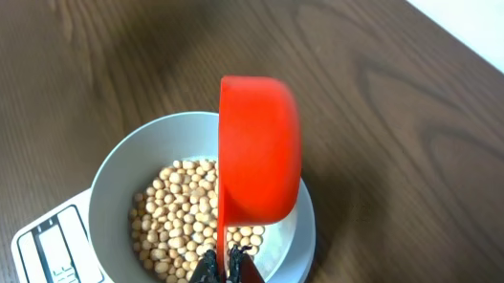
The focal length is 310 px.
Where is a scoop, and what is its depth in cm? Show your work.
Location: (260, 146)
Edges: (219, 173), (299, 174)
Span in the image = sqrt((299 - 219)^2 + (174 - 173)^2) = 80 px
Real span ≈ 2.8 cm
Depth = focal length * real span / span in the image = 310 * 2.8 / 80 = 10.8 cm
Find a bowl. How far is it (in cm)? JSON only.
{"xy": [177, 138], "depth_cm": 21.3}
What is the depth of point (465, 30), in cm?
30.9
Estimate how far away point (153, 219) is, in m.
0.21
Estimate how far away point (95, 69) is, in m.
0.33
